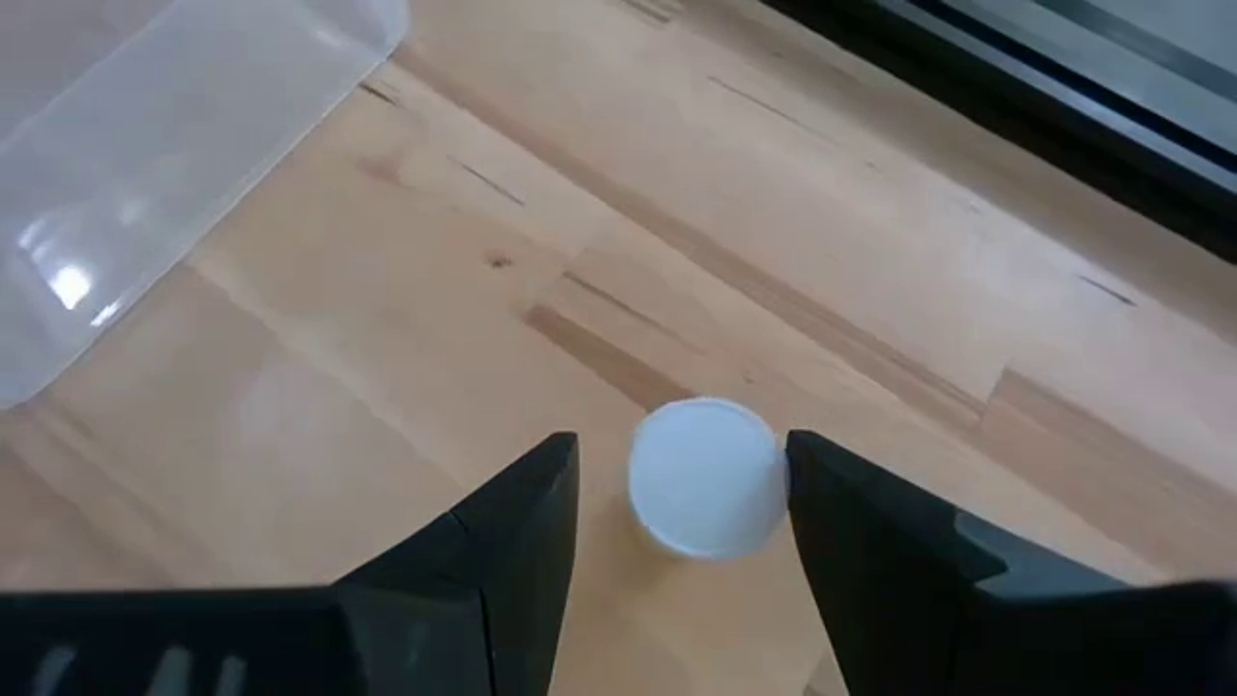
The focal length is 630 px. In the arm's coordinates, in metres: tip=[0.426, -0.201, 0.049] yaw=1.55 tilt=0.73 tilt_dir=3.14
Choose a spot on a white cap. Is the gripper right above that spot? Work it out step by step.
White cap: at (706, 480)
Going straight down, the gripper lands at: (695, 453)
Offset right in the picture ≈ 0.001 m
Offset up in the picture ≈ -0.007 m
Picture right, in the arm's axes = (cos(yaw), sin(yaw)) = (cos(1.55), sin(1.55)) = (0.021, 1.000)
Picture up, in the arm's axes = (-sin(yaw), cos(yaw)) = (-1.000, 0.021)
Move = offset right × picture right + offset up × picture up = 0.001 × (0.021, 1.000) + (-0.007) × (-1.000, 0.021) = (0.007, 0.001) m
New position = tip + move = (0.426, -0.201) + (0.007, 0.001) = (0.433, -0.200) m
Distance to move = √(0.007² + 0.001²) = 0.007 m
Lined up (within 0.02 m)? 0.007 < 0.02, so yes
